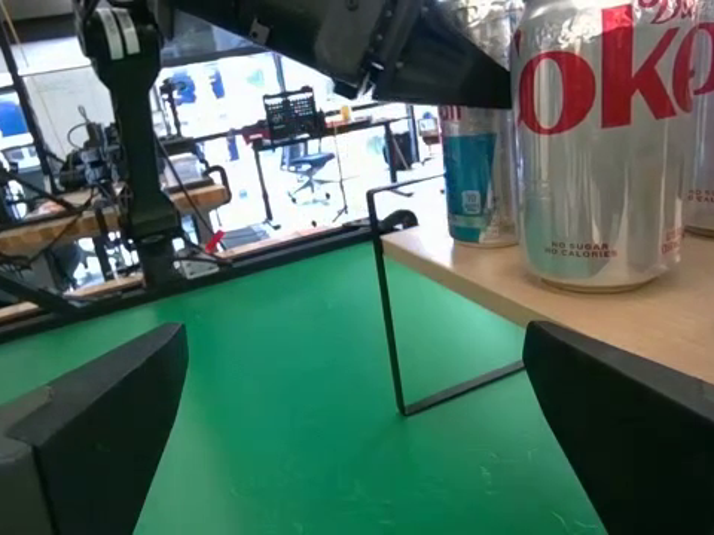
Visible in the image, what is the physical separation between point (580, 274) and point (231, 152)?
117.84 inches

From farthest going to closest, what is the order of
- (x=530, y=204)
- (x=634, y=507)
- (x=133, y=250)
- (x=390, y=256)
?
1. (x=133, y=250)
2. (x=390, y=256)
3. (x=530, y=204)
4. (x=634, y=507)

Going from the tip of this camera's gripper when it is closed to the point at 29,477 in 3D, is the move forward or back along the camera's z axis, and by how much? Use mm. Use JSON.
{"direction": "back", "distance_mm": 55}

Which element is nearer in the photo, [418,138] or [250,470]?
[250,470]

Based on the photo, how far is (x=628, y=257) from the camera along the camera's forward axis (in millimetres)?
194

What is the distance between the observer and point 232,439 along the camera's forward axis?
361 mm

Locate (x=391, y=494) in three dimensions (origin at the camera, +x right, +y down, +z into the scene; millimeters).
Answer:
(21, 139, 298)

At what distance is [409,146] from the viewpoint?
3.37m

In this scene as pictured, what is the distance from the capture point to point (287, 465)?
0.33 m

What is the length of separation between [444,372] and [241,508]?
191 mm

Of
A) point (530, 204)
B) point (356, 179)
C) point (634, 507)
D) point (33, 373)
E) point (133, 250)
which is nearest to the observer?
point (634, 507)

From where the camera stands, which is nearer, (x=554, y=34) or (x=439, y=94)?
(x=554, y=34)

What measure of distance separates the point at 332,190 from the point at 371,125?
512 mm

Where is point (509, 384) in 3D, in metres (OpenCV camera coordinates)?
(0.117, 0.090, 0.382)

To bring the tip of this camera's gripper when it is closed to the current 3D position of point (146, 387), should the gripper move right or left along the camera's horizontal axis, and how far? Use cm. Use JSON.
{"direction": "left", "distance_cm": 4.0}

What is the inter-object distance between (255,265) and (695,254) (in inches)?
24.27

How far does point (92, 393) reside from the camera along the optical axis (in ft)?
0.23

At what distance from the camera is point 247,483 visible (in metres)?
0.32

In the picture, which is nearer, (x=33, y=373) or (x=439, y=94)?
(x=439, y=94)

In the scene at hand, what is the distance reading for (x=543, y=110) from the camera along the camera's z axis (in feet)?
0.61

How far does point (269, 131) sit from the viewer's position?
3095mm

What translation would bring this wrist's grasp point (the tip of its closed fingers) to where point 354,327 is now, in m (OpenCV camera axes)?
(-0.006, 0.043, 0.389)

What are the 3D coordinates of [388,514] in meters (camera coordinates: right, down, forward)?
(0.018, 0.145, 0.285)

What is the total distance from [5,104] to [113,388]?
3.20 m

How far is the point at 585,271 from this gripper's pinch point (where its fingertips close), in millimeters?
127

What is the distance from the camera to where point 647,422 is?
0.08 metres

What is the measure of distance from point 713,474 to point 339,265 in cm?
62.4
